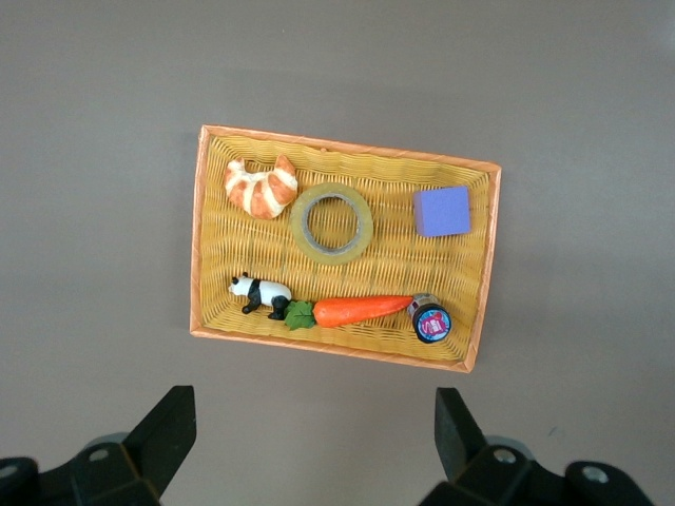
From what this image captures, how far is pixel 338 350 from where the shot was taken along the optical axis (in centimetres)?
56.4

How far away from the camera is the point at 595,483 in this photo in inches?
3.62

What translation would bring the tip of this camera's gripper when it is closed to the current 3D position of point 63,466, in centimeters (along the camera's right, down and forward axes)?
(-6.1, -0.8, -5.9)

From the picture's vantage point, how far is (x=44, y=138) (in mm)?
590

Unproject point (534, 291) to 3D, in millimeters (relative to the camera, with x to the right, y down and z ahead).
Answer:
(289, 51, 608)

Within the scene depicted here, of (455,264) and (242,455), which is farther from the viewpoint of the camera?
(242,455)

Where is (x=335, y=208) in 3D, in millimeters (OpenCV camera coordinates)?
(-7, -72, 597)

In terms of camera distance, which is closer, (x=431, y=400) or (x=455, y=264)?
(x=455, y=264)

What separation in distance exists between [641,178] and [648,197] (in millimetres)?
30

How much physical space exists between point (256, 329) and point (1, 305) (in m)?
0.40

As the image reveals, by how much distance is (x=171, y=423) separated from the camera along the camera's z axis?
13.0 centimetres

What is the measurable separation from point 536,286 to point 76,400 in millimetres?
733

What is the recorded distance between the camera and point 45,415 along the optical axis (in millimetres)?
643

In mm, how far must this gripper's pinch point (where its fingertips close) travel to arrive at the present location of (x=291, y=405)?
505

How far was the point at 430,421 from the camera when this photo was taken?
2.086 ft

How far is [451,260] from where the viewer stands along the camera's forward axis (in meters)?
0.59

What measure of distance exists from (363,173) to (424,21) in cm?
22.6

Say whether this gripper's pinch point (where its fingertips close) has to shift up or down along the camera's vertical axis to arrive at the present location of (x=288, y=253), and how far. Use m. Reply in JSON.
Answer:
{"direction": "up", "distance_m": 0.068}

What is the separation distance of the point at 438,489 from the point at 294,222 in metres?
0.48

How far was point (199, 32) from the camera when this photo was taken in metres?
0.57

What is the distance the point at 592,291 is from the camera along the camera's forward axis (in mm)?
607

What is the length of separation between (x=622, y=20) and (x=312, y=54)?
429mm

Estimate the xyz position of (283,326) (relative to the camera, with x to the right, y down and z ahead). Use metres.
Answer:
(-0.083, 0.099, 0.591)

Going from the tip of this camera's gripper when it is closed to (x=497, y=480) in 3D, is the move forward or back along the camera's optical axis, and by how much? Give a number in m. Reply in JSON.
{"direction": "back", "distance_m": 0.069}

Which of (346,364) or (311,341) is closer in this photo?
(311,341)
